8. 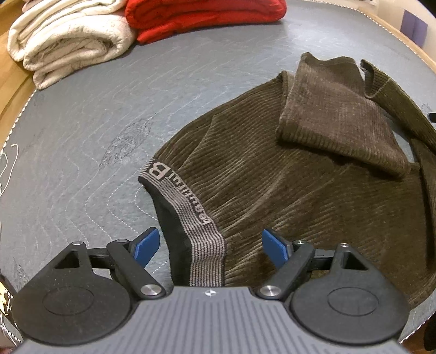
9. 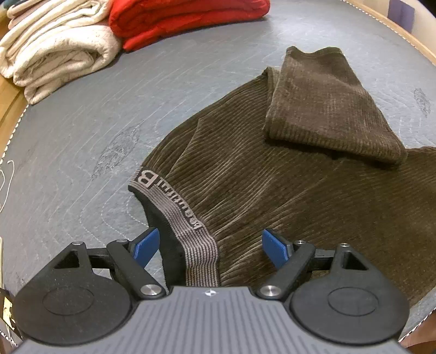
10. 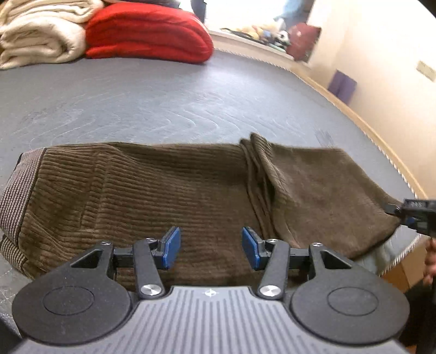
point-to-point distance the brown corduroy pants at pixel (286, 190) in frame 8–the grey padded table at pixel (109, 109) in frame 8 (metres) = 0.426
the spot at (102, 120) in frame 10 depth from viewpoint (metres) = 0.342
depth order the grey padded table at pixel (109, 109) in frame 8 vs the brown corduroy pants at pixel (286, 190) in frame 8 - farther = grey padded table
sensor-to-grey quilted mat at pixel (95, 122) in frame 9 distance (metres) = 0.420
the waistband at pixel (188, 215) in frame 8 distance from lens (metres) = 0.250
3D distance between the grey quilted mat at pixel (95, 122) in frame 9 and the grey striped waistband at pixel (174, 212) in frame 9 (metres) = 0.340
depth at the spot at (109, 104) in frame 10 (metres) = 0.391
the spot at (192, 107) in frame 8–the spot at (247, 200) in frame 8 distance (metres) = 0.225
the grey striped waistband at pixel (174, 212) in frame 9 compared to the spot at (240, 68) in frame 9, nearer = grey striped waistband at pixel (174, 212) in frame 9
